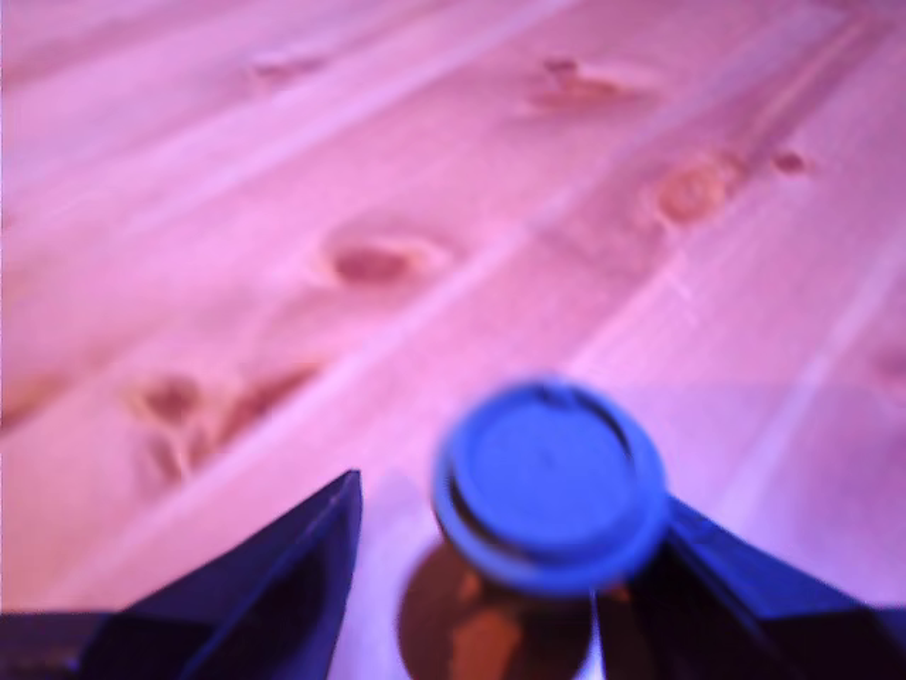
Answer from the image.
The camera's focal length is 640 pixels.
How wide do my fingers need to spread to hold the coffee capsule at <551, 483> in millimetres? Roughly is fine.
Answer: 34
